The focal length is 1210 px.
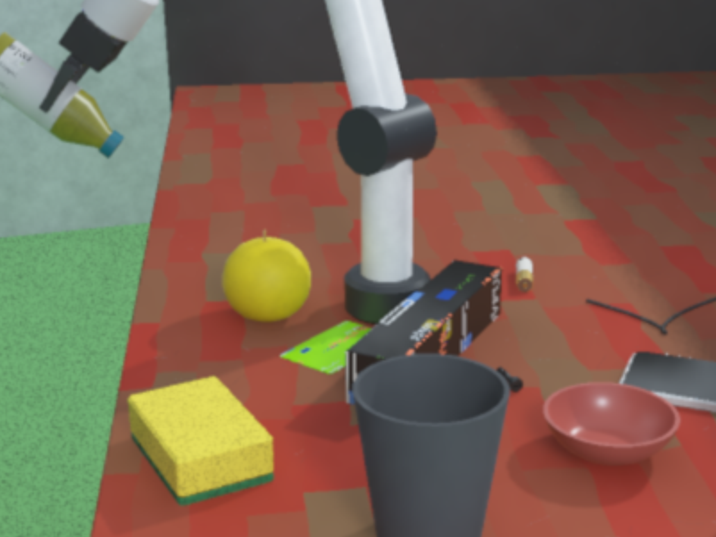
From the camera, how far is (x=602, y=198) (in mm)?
1330

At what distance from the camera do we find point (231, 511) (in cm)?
75.8

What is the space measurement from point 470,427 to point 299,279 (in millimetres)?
372

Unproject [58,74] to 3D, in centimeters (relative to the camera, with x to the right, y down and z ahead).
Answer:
(-30.8, -20.0, 125.0)

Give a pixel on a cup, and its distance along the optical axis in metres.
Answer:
(429, 461), 0.662 metres

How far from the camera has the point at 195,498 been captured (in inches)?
30.12

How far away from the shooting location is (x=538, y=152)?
4.928 feet

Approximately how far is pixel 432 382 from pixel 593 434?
0.162 meters

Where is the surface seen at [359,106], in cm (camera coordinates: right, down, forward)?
(0.1, -13.0, 96.9)

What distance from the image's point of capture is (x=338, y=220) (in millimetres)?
1272

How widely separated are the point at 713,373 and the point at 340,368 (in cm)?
28.5

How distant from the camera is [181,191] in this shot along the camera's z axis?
1.368 metres

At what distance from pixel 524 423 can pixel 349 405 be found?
0.422 feet

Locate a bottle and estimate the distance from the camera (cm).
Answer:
(33, 88), 128.5 cm

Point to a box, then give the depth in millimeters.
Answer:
[432, 318], 925 millimeters

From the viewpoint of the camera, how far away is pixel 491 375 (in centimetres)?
71.1

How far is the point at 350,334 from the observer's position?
100.2cm
